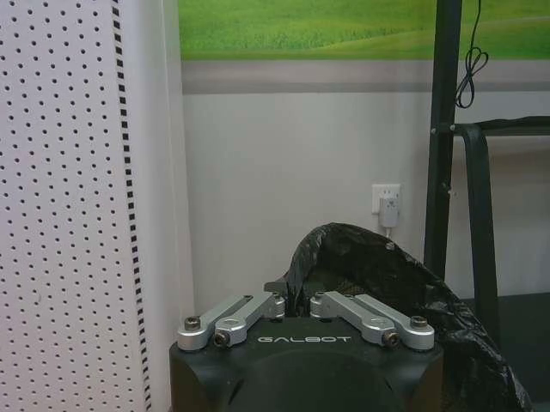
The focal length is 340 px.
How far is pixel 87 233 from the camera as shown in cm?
41.0

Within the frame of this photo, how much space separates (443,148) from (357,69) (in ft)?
1.03

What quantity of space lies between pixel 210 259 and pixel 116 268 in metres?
0.56

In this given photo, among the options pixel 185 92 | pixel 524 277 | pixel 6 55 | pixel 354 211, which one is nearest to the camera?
pixel 6 55

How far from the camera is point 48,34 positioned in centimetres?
37.5

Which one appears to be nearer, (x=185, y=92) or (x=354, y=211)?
(x=185, y=92)

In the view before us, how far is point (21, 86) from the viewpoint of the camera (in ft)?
1.24

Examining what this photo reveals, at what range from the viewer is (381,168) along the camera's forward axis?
3.178 ft

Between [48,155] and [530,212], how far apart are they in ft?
4.02

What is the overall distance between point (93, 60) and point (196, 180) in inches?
21.89

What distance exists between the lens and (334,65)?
910 mm

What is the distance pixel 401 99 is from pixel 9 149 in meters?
0.89

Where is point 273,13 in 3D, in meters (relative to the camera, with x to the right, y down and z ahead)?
(-0.009, -0.520, 0.876)

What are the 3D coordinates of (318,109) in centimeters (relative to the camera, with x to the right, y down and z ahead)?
(11.3, -28.2, 92.6)

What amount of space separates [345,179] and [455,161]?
32.8cm

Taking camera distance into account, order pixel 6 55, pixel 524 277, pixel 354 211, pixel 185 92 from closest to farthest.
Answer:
pixel 6 55
pixel 185 92
pixel 354 211
pixel 524 277

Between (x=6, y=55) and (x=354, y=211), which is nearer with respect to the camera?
(x=6, y=55)

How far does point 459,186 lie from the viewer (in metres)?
1.00

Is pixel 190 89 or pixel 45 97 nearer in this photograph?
pixel 45 97

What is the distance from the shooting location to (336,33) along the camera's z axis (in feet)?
2.94

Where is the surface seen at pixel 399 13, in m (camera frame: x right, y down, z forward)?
(0.328, -0.536, 0.902)

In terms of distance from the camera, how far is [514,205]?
102.1cm

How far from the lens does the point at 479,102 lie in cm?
96.3
